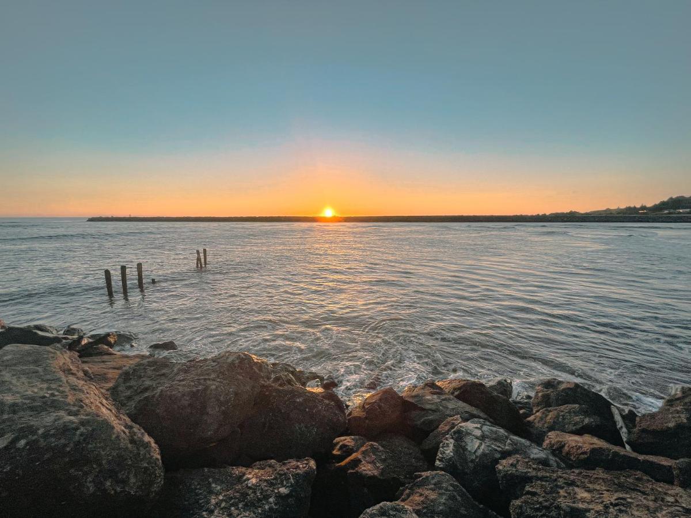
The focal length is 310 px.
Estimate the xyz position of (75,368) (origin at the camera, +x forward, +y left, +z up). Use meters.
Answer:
(4.89, 4.27, -1.73)

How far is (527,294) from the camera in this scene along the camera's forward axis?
712 inches

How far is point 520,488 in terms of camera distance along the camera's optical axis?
3.70 m

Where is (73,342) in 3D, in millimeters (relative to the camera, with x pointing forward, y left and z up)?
(10219, 8974, -2769)

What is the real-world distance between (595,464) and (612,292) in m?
18.8

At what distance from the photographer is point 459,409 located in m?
6.01

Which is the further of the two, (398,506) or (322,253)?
(322,253)

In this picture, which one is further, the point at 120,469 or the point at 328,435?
the point at 328,435

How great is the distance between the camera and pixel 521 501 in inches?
138

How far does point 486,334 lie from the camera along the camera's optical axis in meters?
12.4

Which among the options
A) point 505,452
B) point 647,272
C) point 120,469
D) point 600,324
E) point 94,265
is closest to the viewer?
point 120,469

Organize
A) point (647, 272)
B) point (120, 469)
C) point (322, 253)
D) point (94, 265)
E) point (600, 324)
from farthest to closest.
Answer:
point (322, 253) → point (94, 265) → point (647, 272) → point (600, 324) → point (120, 469)

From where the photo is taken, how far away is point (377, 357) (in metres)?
10.6

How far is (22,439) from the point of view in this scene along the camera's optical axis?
10.1 ft

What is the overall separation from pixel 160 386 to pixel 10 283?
89.9 ft

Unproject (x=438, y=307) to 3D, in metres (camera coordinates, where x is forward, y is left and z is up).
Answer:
(15.94, -4.79, -2.51)

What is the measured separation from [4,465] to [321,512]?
11.1 ft

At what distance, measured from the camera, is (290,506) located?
348 cm

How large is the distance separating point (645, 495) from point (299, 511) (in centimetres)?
392

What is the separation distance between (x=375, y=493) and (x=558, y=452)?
307cm

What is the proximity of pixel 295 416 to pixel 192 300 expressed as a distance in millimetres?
15294

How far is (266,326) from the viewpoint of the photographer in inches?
538

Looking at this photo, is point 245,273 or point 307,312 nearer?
point 307,312
